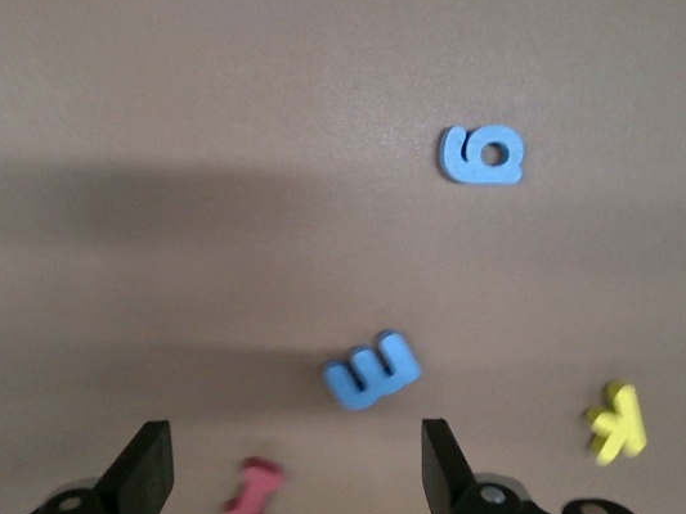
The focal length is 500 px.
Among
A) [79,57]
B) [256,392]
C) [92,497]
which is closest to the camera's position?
[92,497]

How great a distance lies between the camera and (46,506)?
10.5 cm

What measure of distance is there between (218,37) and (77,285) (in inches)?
4.70

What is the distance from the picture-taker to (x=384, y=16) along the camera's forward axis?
0.198 meters

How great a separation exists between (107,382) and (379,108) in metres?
0.168

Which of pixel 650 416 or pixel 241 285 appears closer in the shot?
pixel 241 285

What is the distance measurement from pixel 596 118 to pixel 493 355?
11.1 centimetres

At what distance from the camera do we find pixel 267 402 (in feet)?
0.737

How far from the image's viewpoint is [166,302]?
213mm

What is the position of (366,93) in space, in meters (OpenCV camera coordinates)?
(0.009, -0.067, 0.203)

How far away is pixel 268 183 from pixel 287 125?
0.082 ft

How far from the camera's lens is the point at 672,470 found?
0.245m

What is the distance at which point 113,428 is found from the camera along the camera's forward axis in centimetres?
22.2

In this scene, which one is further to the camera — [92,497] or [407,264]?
[407,264]

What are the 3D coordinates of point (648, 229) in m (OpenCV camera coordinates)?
(0.135, -0.012, 0.222)

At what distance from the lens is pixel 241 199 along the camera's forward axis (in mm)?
208

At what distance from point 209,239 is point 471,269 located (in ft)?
0.375

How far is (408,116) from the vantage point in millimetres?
206

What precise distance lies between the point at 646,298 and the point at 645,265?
16 mm

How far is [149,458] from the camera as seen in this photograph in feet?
0.434

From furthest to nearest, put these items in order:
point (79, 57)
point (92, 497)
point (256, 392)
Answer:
point (256, 392) → point (79, 57) → point (92, 497)

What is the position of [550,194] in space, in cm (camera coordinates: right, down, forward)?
(8.9, -2.7, 21.6)
